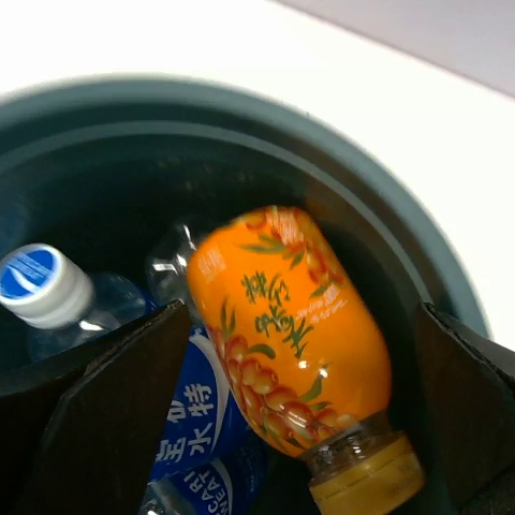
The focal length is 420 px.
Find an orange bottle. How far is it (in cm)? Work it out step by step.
Pixel: (295, 335)
Edge pixels: (236, 397), (381, 336)
Size in pixels = √((381 - 236)² + (397 - 336)²) = 157 px
Real size ≈ 5.9 cm
Depth = focal length × real size / size in pixels = 420 × 5.9 / 157 = 15.8 cm
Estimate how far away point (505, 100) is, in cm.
41.3
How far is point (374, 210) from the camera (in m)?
0.152
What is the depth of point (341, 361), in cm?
14.7
